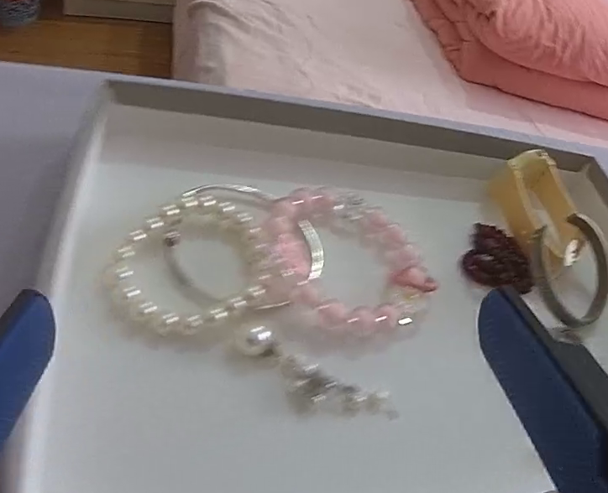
how far is the surface at x=225, y=25 from the surface at x=439, y=4 in real life
Use a full sentence.
=> The Euclidean distance from the surface at x=439, y=4 to the surface at x=225, y=25 measures 635 mm.
Judge whether the surface at x=121, y=360 lies more than 90 mm away from the camera.
=> yes
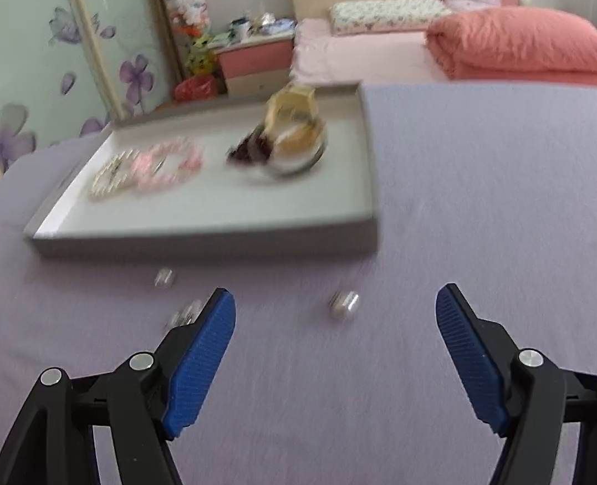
how far is the surface at x=406, y=475 from the surface at x=152, y=61 in real life
Use a full sentence.
=> The Euclidean distance from the surface at x=152, y=61 to the surface at x=406, y=475 measures 2230 mm.
Judge whether the surface at x=552, y=215 lies more than 100 mm away from the camera.
=> yes
